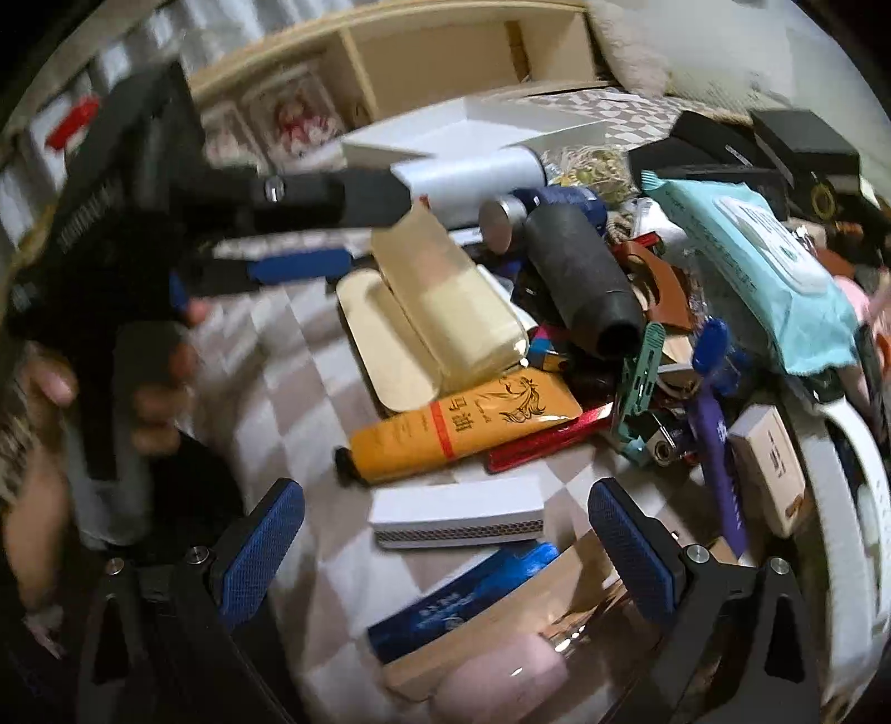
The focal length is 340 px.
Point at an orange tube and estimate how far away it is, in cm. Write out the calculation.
Location: (462, 429)
Edge pixels: (350, 464), (567, 387)
Span in the image = √((567 − 350)² + (464 − 387)²) = 230 px
Physical span ≈ 10.2 cm
Distance from the camera = focal length × physical span ÷ span in the image = 340 × 10.2 ÷ 230 = 15.1 cm
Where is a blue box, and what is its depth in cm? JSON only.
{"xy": [462, 601], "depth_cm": 10.8}
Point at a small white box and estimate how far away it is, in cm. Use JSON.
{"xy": [456, 515], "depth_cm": 11.7}
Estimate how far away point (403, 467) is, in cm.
14.3
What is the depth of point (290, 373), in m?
0.21
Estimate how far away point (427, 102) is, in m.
0.70
